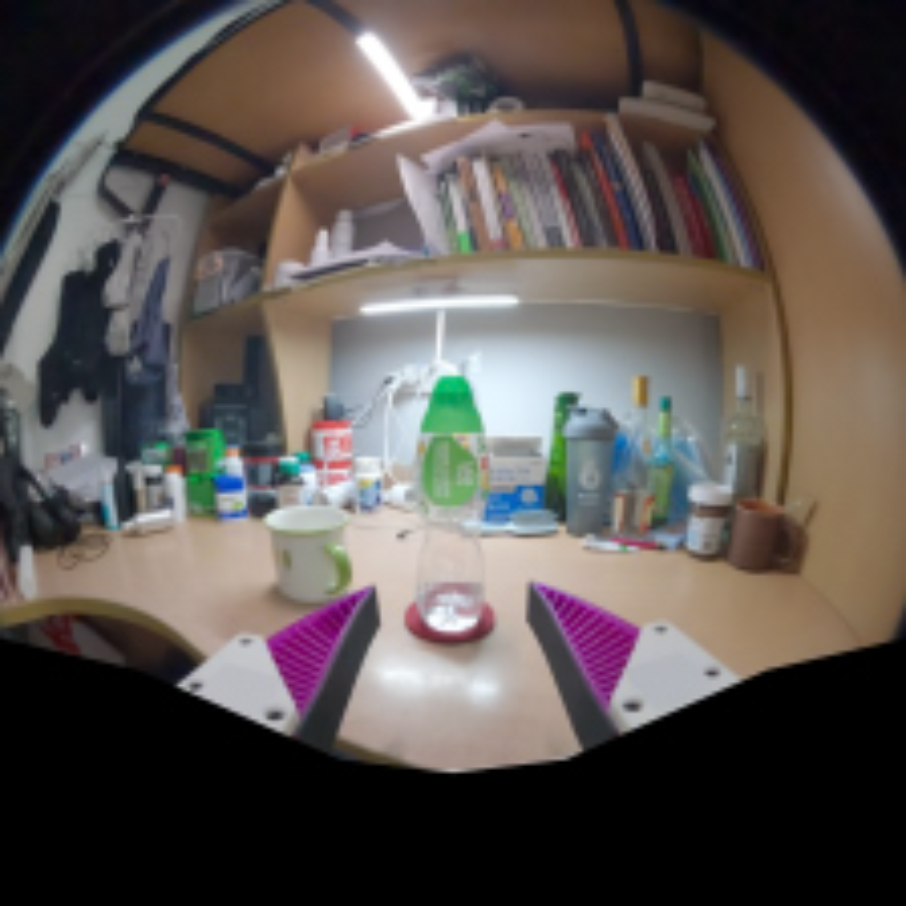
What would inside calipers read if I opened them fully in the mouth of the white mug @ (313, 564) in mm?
89 millimeters
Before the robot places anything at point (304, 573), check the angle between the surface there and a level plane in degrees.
85°
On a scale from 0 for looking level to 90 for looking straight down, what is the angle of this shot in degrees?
7°
